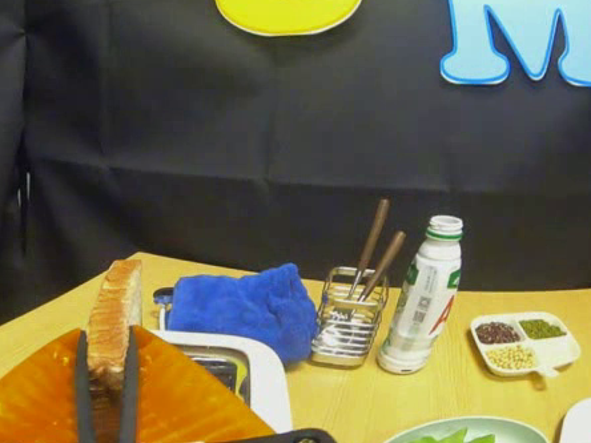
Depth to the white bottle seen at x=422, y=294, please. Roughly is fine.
46 centimeters.
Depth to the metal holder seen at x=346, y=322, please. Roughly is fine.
53 centimeters.
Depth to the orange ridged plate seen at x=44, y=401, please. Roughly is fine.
9 centimeters.
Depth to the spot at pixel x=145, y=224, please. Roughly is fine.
85 centimeters.
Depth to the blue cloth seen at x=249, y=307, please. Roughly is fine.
53 centimeters.
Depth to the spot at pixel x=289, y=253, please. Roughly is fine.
78 centimeters.
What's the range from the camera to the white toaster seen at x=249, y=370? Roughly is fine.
Maybe 23 centimeters.
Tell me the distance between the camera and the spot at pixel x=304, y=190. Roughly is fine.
I'd say 75 centimeters.
